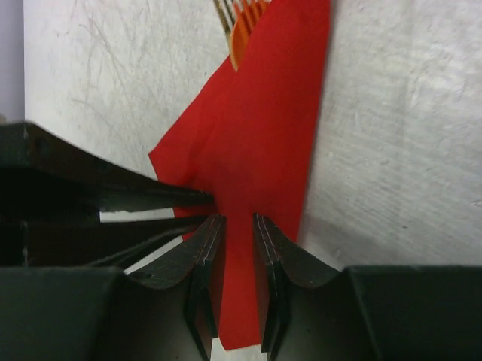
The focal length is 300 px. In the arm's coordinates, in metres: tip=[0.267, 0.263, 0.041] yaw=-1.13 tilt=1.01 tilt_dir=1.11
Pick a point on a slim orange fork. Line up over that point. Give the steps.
Slim orange fork: at (238, 28)
Going straight down, the gripper lands at: (273, 206)
Gap right in the image ≈ -0.027 m
Gap up in the image ≈ 0.104 m
Image right, in the arm's axes = (cos(yaw), sin(yaw)) = (cos(-1.13), sin(-1.13)) = (0.427, -0.904)
Image up, in the arm's axes = (-sin(yaw), cos(yaw)) = (0.904, 0.427)
Move = gap right × image right + gap up × image up = -0.027 × (0.427, -0.904) + 0.104 × (0.904, 0.427) = (0.082, 0.069) m
Target = tip + move = (0.267, 0.263) + (0.082, 0.069) = (0.349, 0.332) m
Distance to move = √(0.082² + 0.069²) = 0.107 m
Lined up before the move (within 0.02 m)? 0.107 ≥ 0.02, so no
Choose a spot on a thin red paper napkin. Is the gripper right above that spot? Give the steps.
Thin red paper napkin: at (238, 146)
Going straight down, the gripper lands at: (273, 206)
Gap right in the image ≈ -0.027 m
Gap up in the image ≈ 0.034 m
Image right, in the arm's axes = (cos(yaw), sin(yaw)) = (cos(-1.13), sin(-1.13)) = (0.427, -0.904)
Image up, in the arm's axes = (-sin(yaw), cos(yaw)) = (0.904, 0.427)
Move = gap right × image right + gap up × image up = -0.027 × (0.427, -0.904) + 0.034 × (0.904, 0.427) = (0.019, 0.039) m
Target = tip + move = (0.267, 0.263) + (0.019, 0.039) = (0.286, 0.302) m
Distance to move = √(0.019² + 0.039²) = 0.043 m
Lined up (within 0.02 m)? 0.043 ≥ 0.02, so no
